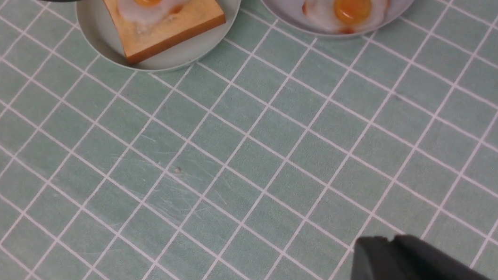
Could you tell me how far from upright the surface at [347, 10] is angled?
82 deg
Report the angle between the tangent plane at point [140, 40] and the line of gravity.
81 deg
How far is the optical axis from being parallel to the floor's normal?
19 deg
